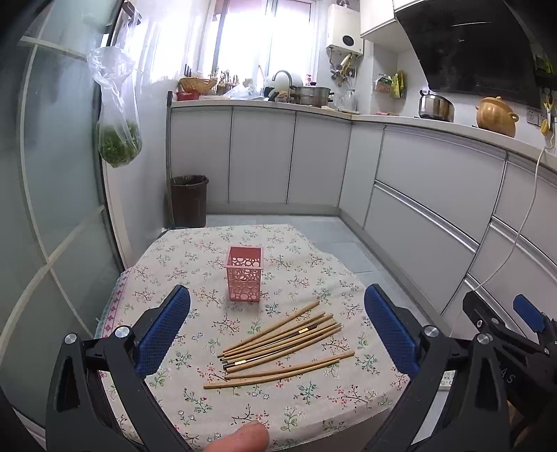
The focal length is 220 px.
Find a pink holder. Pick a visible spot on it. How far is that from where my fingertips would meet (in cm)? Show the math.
Where the fingertips would meet: pixel (278, 283), depth ~ 13.1 cm
Pink holder: pixel (244, 276), depth ~ 42.8 cm
Ahead = object depth - fingertip depth = 42.8 - 13.1 = 29.7 cm
Right of the fingertips ~ -7.0 cm
Down from the fingertips ~ 6.6 cm
Total distance = sqrt(ahead**2 + right**2 + down**2) = sqrt(29.7**2 + (-7.0)**2 + 6.6**2) = 31.2 cm
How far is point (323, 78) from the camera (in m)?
1.613
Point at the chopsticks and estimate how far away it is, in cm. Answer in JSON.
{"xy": [279, 344], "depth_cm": 35.9}
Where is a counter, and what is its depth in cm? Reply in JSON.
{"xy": [313, 410], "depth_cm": 24.0}
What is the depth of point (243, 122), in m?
1.226
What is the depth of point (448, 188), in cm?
62.5
